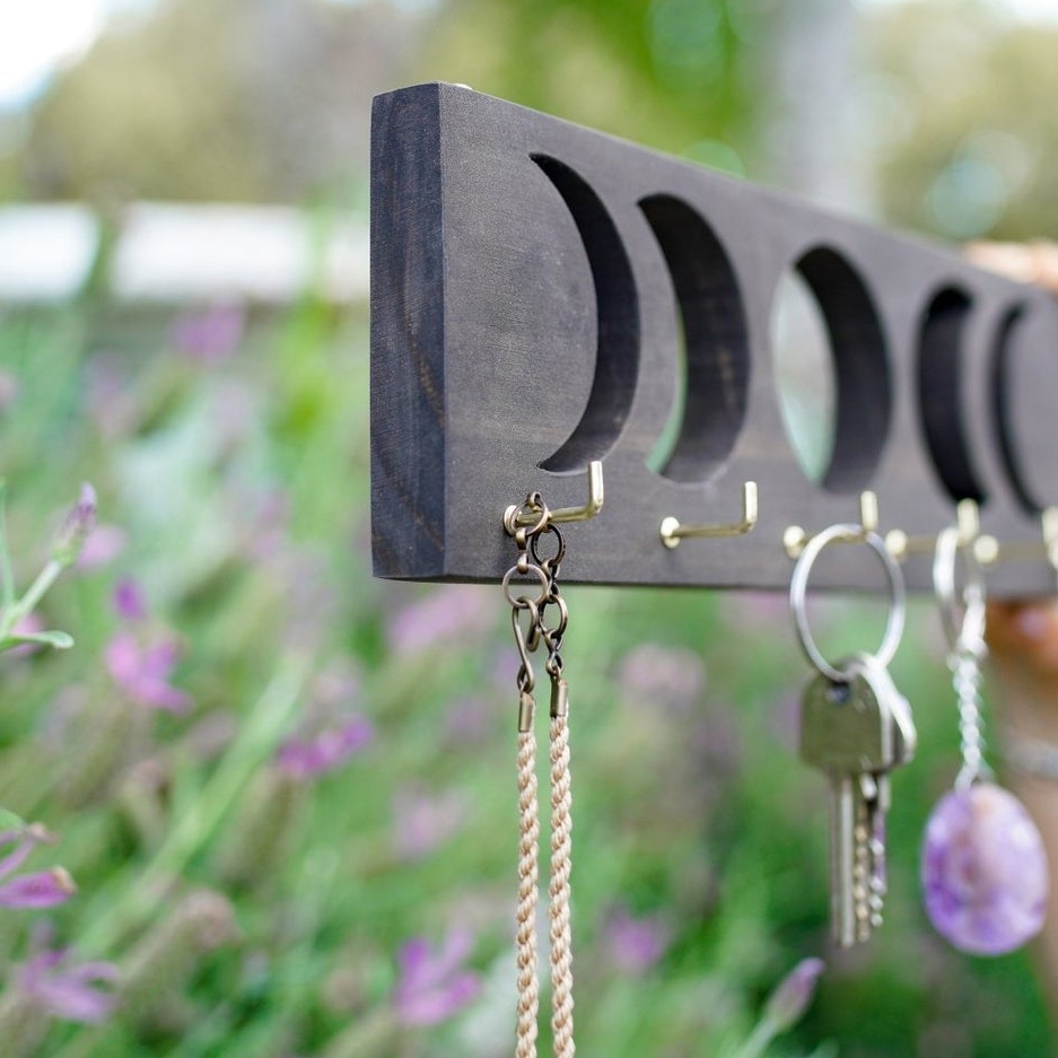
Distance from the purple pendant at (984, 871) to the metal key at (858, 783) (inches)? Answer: From the metal key at (858, 783) to the purple pendant at (984, 871) it is 1.9 inches.
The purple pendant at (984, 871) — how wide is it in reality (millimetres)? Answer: Side to side, the width of the purple pendant at (984, 871) is about 27 millimetres.
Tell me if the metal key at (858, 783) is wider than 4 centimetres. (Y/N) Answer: N
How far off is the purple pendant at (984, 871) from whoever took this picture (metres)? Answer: The camera sees the purple pendant at (984, 871) at a depth of 0.415 metres.
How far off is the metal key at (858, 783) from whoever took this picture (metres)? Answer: The estimated depth of the metal key at (858, 783) from the camera is 0.387 metres.
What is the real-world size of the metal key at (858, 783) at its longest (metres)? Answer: The maximum extent of the metal key at (858, 783) is roughly 0.056 metres.
